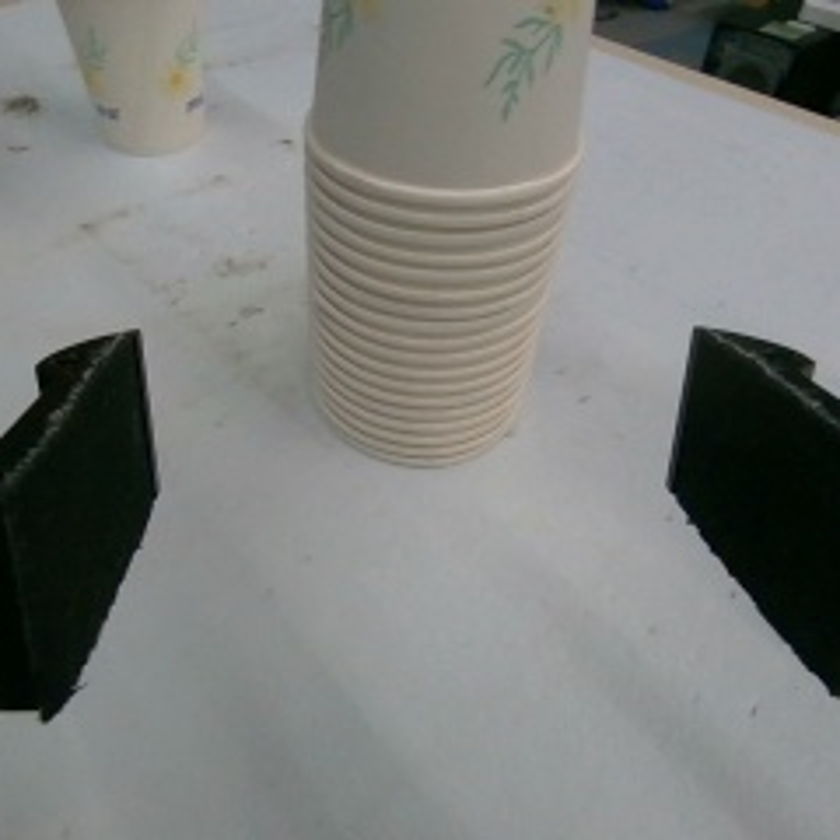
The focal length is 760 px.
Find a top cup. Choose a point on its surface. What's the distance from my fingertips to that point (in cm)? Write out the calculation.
Where the fingertips would meet: pixel (413, 463), depth ≈ 11.2 cm
Top cup: pixel (449, 99), depth ≈ 16.2 cm
Ahead = object depth - fingertip depth = 16.2 - 11.2 = 5.0 cm
Right of the fingertips ≈ 1.2 cm
Down from the fingertips ≈ -7.4 cm
Total distance = √(ahead² + right² + down²) = √(5.0² + 1.2² + (-7.4)²) = 9.0 cm
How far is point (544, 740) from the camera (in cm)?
17.9
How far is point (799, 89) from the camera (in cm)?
142.7
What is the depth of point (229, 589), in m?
0.206
